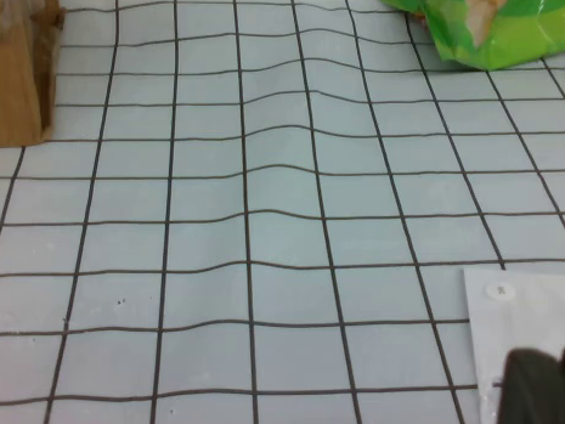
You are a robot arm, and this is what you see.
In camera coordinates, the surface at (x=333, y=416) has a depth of 37.6 cm.
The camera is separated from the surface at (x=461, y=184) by 50.8 cm.
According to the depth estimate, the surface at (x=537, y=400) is 9.9 cm from the camera.
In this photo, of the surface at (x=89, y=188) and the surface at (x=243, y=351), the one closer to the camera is the surface at (x=243, y=351).
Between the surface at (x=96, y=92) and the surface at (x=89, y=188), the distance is 10.8 cm.
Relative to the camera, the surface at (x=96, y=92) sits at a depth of 55.7 cm.
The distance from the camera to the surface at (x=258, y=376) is 38.8 cm.
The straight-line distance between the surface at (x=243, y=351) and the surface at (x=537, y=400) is 30.9 cm.
